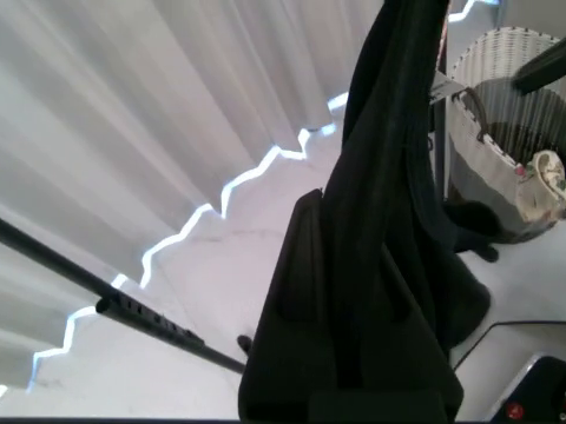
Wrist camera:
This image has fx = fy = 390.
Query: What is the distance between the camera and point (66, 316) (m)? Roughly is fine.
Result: 1.42 m.
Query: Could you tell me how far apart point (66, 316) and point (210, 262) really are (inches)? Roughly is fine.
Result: 22 in.
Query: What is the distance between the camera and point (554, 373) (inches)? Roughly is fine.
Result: 30 in.
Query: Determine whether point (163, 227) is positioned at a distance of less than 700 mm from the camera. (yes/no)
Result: No.
